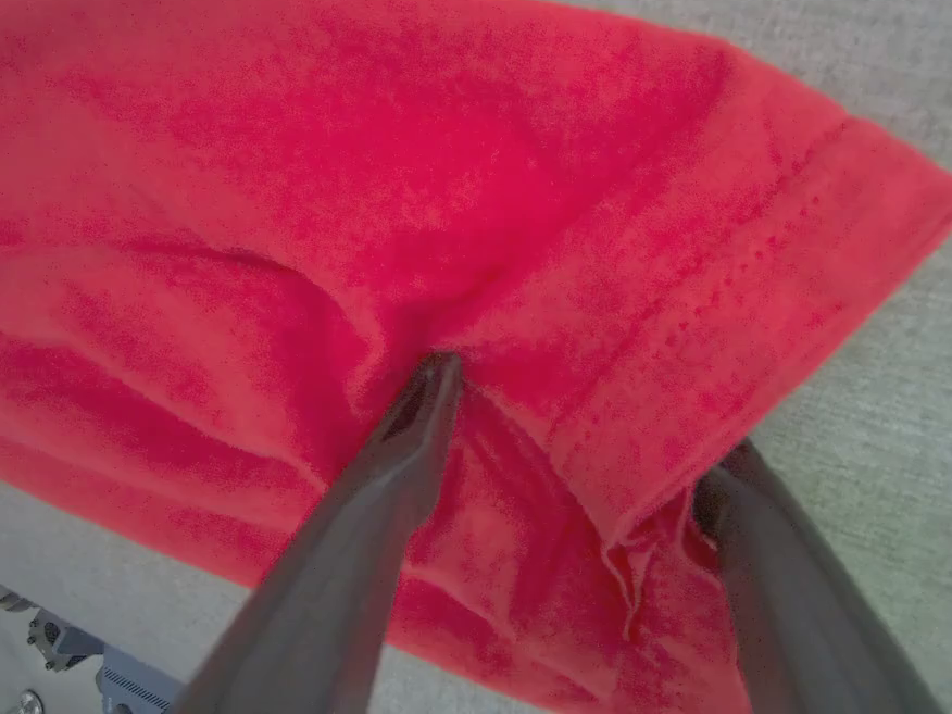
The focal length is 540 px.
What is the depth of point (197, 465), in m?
0.118
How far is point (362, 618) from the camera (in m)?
0.065
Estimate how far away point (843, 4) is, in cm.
7.7
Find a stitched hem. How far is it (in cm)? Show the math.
Position in the image: (767, 259)
Endpoints: (591, 519), (905, 144)
Span in the image = √((905 − 591)² + (519 − 144)²) = 489 px
Real span ≈ 7.4 cm
Distance = focal length × real span ÷ span in the image = 540 × 7.4 ÷ 489 = 8.2 cm
